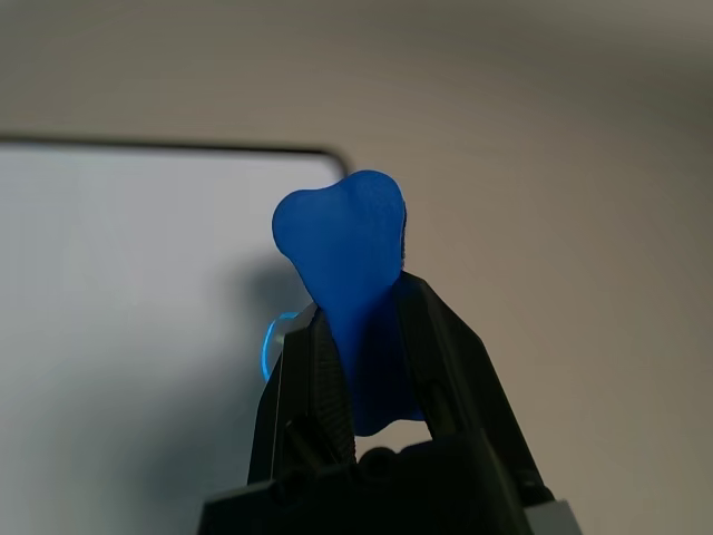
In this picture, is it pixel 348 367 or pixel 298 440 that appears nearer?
pixel 298 440

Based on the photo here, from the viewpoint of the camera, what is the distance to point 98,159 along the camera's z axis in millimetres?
226

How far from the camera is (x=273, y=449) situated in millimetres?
89

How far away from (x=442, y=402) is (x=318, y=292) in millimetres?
59

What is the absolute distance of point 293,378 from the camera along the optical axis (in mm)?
104

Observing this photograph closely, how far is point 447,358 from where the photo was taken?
0.09 meters

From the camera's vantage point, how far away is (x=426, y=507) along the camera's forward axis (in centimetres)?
6.1

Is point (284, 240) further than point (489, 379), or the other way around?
point (284, 240)

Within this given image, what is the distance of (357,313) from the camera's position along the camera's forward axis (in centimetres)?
13.5

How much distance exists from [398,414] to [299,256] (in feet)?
0.19

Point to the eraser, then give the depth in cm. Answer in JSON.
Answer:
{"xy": [354, 258], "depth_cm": 13.5}

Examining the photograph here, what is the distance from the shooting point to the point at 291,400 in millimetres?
98

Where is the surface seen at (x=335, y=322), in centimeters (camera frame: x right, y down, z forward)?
(-0.4, 1.7, 13.5)

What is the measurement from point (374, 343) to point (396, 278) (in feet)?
0.07

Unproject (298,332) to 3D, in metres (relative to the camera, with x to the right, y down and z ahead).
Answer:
(-0.014, 0.018, 0.120)

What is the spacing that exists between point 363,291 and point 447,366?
0.160ft

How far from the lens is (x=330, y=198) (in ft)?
0.44
